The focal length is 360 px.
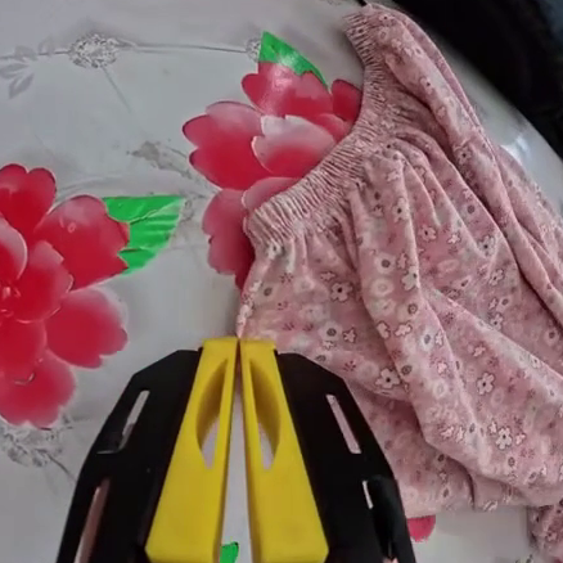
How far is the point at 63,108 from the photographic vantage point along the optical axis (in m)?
0.168

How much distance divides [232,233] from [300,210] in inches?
1.63

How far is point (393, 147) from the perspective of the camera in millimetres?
241

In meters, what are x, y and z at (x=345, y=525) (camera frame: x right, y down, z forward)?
(0.014, 0.047, 0.060)

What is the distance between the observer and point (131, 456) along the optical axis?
0.069 metres

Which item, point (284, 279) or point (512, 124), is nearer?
point (284, 279)

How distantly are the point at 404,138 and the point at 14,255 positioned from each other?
0.256m

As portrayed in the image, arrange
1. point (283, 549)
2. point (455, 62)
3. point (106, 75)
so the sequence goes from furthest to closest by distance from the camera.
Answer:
1. point (455, 62)
2. point (106, 75)
3. point (283, 549)

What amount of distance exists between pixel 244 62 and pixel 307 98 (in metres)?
0.048

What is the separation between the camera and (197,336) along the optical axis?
166mm

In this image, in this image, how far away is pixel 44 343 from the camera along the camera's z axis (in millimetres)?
136

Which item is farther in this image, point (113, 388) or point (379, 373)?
point (379, 373)

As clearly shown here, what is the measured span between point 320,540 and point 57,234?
0.166m

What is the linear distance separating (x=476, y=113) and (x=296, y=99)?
22.2 centimetres

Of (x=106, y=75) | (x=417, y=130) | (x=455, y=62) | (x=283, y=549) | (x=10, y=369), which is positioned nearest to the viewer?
(x=283, y=549)

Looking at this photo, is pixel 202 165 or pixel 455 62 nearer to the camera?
pixel 202 165

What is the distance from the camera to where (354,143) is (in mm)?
228

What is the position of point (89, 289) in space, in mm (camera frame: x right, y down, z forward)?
(-88, 2, 152)

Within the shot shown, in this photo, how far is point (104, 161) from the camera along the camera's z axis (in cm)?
17.0

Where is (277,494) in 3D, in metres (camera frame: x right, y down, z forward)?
(0.000, 0.043, 0.066)

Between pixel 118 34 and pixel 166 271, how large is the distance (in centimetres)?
16.7

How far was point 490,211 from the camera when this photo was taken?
0.885 feet

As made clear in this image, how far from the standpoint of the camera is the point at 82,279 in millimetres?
152
